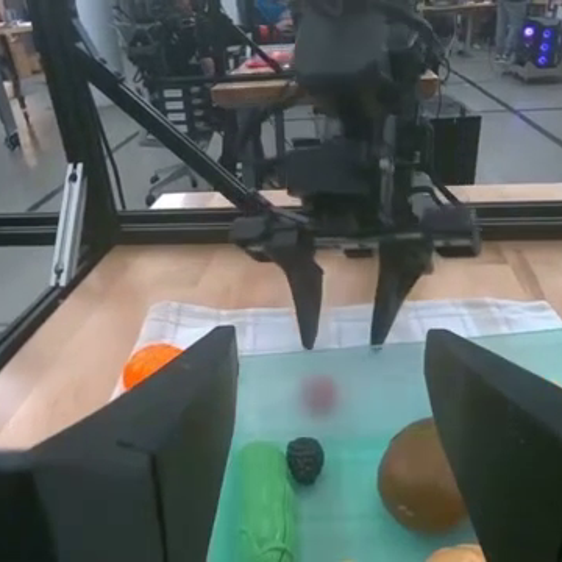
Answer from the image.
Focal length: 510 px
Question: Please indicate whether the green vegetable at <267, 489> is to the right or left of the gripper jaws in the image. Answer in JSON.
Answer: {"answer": "left"}

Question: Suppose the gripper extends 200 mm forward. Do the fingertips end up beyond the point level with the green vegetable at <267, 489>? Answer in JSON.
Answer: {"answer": true}

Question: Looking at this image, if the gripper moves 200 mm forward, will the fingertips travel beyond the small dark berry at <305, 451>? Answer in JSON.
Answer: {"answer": true}

